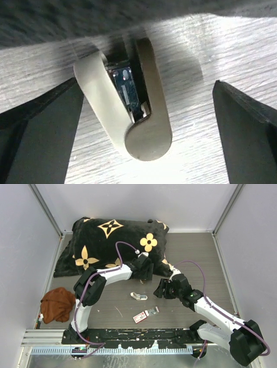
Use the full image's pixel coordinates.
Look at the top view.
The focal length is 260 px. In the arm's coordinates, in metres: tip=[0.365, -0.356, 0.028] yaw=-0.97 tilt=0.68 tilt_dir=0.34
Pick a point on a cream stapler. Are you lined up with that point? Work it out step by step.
Cream stapler: pixel (132, 106)
Where the gripper would land if lowered straight down: (147, 84)
Error right in the image: about -0.010 m
Error up in the image: about -0.010 m
Image right, in the arm's axes = (cos(yaw), sin(yaw)) = (cos(-0.97), sin(-0.97)) = (0.565, -0.825)
Image up, in the arm's axes = (-sin(yaw), cos(yaw)) = (0.825, 0.565)
Move = error right * image right + error up * image up = -0.010 * (0.565, -0.825) + (-0.010) * (0.825, 0.565) = (-0.014, 0.003) m
New position = tip + move = (0.365, -0.356) + (-0.014, 0.003) = (0.351, -0.353) m
Distance to move = sqrt((-0.014)^2 + 0.003^2) = 0.014 m
Lined up (within 0.02 m)? 0.014 < 0.02, so yes
